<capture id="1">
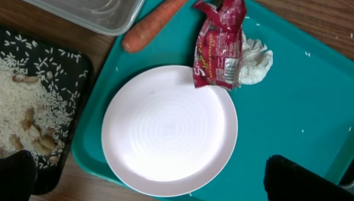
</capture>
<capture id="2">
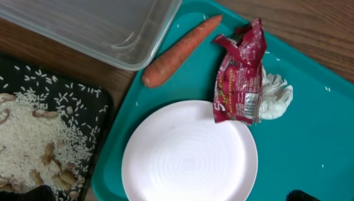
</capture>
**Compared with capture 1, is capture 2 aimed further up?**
Yes.

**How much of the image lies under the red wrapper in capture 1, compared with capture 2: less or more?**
More.

